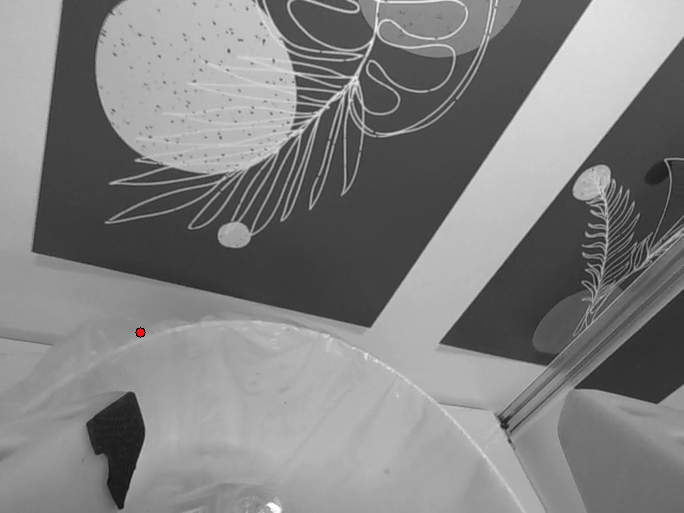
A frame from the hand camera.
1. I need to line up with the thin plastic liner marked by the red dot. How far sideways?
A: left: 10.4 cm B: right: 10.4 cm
A
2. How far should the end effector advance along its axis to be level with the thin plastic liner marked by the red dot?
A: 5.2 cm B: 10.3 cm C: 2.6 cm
B
